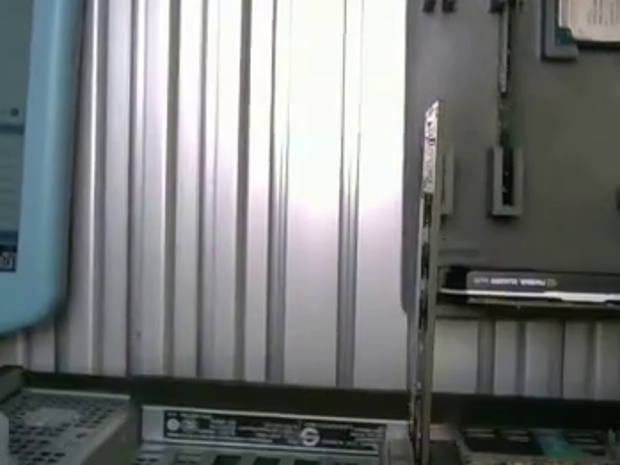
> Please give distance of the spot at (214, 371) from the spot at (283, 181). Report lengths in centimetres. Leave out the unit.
11.2
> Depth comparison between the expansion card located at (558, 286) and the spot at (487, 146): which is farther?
spot at (487, 146)
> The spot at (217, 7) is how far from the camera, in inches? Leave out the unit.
15.3
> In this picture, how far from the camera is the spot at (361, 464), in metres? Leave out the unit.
0.368
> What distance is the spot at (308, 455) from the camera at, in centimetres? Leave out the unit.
37.7
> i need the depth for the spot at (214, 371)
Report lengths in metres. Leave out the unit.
0.397
